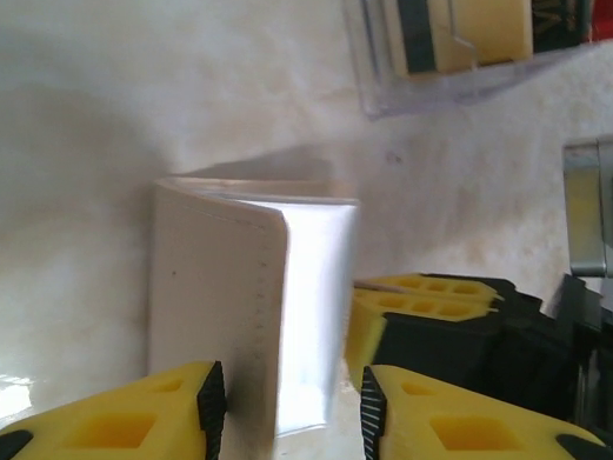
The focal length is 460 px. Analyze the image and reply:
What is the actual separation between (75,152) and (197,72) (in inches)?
1.87

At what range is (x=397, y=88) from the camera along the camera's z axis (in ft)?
0.74

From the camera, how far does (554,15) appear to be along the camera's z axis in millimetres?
195

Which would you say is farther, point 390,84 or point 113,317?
point 390,84

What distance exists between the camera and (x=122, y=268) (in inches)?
5.63

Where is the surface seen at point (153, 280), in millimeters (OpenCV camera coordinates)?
(-49, 16, 146)

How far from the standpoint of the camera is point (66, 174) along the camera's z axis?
12.7cm

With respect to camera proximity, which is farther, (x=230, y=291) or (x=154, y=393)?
(x=230, y=291)

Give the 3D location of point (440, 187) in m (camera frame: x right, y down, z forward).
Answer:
(0.077, -0.025, 0.269)

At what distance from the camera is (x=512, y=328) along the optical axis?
0.15m

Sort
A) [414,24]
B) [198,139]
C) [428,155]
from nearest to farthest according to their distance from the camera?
1. [198,139]
2. [414,24]
3. [428,155]

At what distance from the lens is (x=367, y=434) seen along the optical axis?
9.2 centimetres

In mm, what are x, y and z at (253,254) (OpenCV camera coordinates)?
(-11, 5, 98)

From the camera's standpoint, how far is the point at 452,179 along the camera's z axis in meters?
0.28

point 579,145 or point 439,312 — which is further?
point 439,312

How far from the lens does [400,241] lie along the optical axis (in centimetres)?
24.9

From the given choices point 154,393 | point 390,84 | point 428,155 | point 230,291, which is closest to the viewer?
point 154,393

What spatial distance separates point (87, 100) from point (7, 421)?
0.09 metres

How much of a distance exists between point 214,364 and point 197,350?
3.6 centimetres

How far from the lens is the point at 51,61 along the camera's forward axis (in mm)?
120

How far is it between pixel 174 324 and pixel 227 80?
84 mm

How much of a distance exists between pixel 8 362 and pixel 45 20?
93 mm

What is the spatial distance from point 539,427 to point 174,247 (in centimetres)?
9.8
